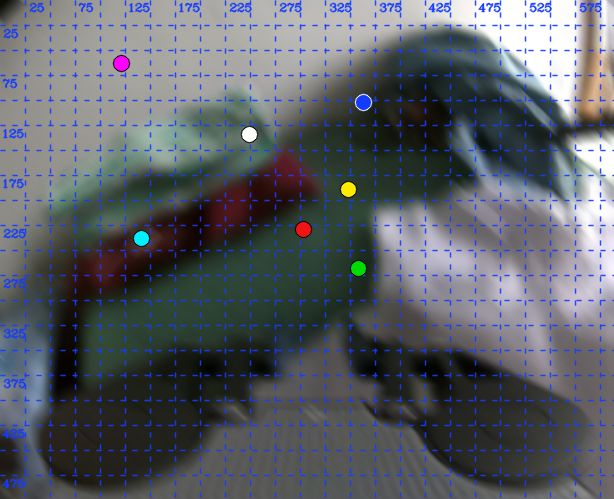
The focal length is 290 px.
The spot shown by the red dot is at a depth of 305 millimetres.
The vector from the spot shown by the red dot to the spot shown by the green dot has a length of 79 millimetres.
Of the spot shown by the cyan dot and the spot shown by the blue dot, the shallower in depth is the spot shown by the cyan dot.
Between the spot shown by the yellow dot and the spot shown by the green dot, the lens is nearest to the spot shown by the green dot.
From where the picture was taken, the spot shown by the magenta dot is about 248 millimetres away.
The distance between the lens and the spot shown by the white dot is 248 millimetres.
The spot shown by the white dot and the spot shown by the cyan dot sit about 149 millimetres from each other.
